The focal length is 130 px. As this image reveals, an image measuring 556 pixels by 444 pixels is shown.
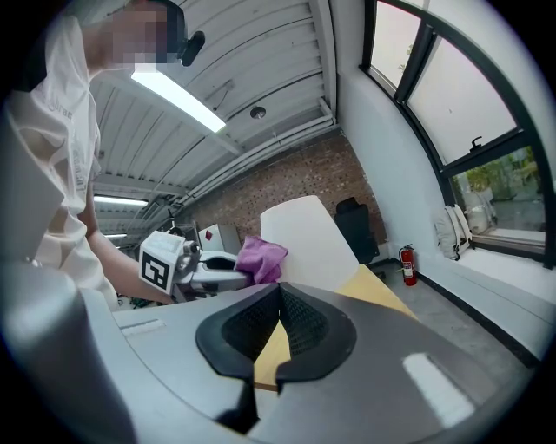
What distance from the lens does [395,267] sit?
1.503m

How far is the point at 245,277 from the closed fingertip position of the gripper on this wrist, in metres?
0.121

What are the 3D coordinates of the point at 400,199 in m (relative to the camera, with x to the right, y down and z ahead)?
(1.362, -0.215, 1.185)

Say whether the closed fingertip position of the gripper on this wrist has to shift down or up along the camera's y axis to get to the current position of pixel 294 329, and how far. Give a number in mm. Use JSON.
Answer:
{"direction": "down", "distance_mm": 29}

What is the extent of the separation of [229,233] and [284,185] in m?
1.356

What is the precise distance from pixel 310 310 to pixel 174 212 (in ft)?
14.639

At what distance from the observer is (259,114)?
52.91 inches

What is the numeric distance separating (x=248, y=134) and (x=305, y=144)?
104.7 cm

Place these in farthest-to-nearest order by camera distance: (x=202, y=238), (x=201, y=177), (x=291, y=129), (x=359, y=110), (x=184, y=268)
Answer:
(x=201, y=177)
(x=202, y=238)
(x=291, y=129)
(x=359, y=110)
(x=184, y=268)

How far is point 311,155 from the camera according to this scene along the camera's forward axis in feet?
7.183

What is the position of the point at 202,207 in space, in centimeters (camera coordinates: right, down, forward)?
(-193.6, -27.5, 299.8)

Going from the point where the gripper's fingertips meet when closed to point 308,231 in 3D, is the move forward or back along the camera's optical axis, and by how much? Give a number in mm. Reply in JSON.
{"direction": "forward", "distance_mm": 116}

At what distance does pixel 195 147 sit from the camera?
1.894 metres

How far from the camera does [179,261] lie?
0.594 ft

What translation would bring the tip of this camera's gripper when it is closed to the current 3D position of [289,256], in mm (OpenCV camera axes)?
(23, 10, 109)

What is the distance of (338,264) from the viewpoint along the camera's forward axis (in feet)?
0.664

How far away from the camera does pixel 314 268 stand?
19.9cm

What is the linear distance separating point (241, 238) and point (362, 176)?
2514 millimetres

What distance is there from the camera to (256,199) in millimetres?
2523

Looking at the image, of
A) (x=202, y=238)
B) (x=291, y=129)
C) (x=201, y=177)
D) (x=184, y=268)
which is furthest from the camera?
(x=201, y=177)

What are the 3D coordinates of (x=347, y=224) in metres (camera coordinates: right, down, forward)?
(0.921, 0.076, 1.704)

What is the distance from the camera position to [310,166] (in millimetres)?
2196

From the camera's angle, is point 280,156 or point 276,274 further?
point 280,156

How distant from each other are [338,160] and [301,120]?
1.033m

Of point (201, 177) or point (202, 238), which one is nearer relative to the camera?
point (202, 238)

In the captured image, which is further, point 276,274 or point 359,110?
point 359,110

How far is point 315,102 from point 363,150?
1146 millimetres
